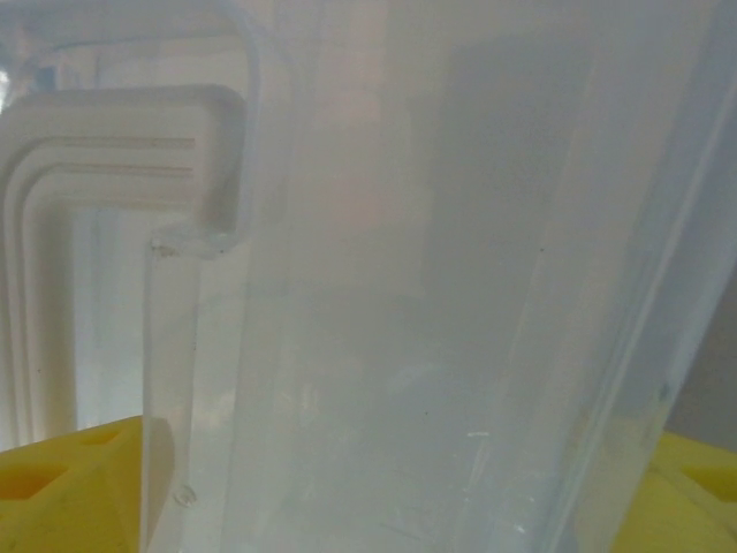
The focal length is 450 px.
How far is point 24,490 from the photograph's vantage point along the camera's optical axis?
7.2cm

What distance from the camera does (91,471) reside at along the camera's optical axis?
68 mm

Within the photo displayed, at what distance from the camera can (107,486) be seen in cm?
7.1

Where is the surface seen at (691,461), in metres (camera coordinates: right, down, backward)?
(0.052, 0.029, -0.071)

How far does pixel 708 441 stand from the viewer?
11.8 cm

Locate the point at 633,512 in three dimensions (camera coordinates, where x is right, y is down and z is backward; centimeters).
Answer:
(4.4, 3.9, -7.4)

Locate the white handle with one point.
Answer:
(115, 150)

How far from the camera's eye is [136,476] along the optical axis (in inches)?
3.14

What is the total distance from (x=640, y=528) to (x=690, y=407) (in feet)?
0.219

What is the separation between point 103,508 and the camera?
7.0cm

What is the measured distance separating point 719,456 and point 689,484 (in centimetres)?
1.3

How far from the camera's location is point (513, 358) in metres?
0.175

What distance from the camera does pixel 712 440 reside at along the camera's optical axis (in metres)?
0.118
